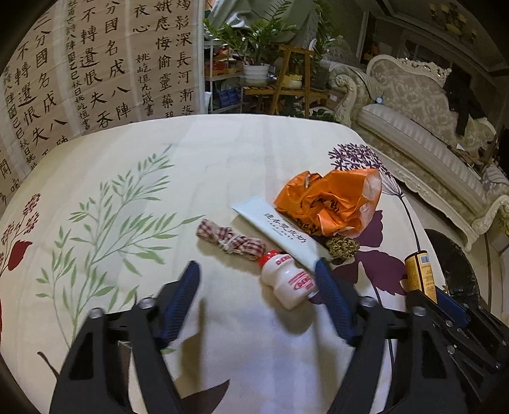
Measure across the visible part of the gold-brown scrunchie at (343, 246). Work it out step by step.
Actual size ≈ 1.7 cm
Edge pixels: (338, 258), (345, 236)
Apparent size = √((345 − 338)² + (258 − 236)²) = 23 px
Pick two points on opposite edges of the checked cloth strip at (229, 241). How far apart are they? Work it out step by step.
Actual size ≈ 1.7 cm
Edge pixels: (226, 252), (234, 231)
Apparent size = √((234 − 226)² + (252 − 231)²) = 22 px
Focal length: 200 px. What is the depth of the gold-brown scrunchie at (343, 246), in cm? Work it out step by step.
Distance = focal length × actual size / apparent size = 200 × 1.7 / 23 = 14.8 cm
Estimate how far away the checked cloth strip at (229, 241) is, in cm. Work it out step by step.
Distance = focal length × actual size / apparent size = 200 × 1.7 / 22 = 15.5 cm
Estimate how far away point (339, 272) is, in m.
0.142
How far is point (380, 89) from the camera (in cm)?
129.4
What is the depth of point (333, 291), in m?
0.084
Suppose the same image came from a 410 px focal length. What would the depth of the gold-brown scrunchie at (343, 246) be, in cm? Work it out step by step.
Distance = focal length × actual size / apparent size = 410 × 1.7 / 23 = 30.3 cm
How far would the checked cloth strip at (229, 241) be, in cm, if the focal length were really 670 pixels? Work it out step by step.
Distance = focal length × actual size / apparent size = 670 × 1.7 / 22 = 51.8 cm
